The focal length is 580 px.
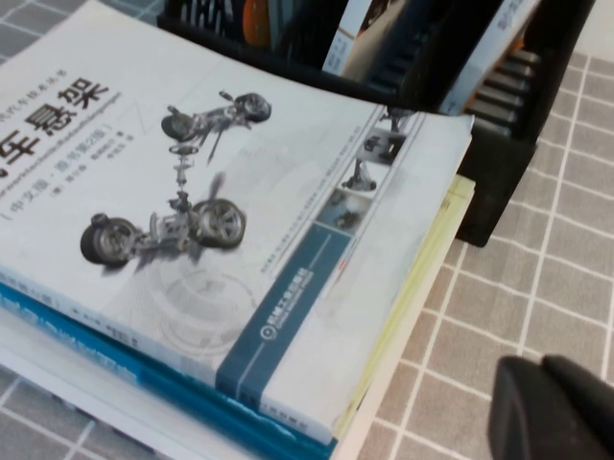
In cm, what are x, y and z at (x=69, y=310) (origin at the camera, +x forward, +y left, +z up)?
(25.6, 10.3, -2.9)

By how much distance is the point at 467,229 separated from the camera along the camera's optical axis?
1.250 ft

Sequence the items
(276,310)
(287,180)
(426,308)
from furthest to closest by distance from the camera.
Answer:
(426,308), (287,180), (276,310)

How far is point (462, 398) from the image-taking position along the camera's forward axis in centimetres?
32.3

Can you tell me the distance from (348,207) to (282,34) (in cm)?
13.3

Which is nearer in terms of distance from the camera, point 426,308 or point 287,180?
point 287,180

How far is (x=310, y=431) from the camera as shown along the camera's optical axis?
229 mm

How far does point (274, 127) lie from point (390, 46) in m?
0.16

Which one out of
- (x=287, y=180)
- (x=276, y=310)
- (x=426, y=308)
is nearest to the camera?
(x=276, y=310)

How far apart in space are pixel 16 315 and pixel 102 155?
0.09 m

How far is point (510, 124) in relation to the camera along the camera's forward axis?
0.47 m

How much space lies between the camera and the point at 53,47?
358 mm

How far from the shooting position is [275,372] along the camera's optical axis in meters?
0.24

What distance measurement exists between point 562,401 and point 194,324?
0.18 m

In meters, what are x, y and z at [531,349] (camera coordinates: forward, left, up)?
(0.345, -0.133, -0.063)

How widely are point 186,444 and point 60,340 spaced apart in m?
0.07

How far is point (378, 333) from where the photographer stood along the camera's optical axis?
249mm

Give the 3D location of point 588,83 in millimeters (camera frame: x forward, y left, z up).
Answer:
(509, -246, 138)

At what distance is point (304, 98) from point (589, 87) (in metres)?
0.30

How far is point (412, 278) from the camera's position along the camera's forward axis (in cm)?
28.3

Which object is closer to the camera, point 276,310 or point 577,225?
point 276,310

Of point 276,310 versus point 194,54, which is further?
point 194,54

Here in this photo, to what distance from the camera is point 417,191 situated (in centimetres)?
29.5
